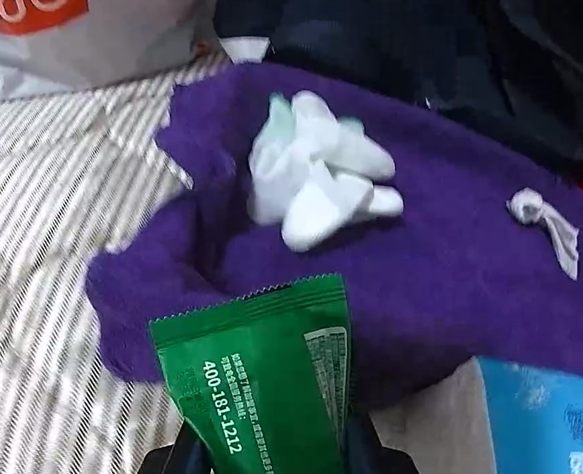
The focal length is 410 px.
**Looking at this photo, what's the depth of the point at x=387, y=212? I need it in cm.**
Approx. 21.9cm.

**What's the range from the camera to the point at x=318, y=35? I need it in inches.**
Approx. 10.4in.

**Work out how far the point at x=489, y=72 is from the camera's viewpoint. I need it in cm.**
Approx. 33.8cm.

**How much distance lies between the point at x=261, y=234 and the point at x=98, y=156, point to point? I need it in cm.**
Approx. 11.9cm.

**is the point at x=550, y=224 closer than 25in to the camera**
Yes.

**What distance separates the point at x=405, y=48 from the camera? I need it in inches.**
Approx. 12.7in.

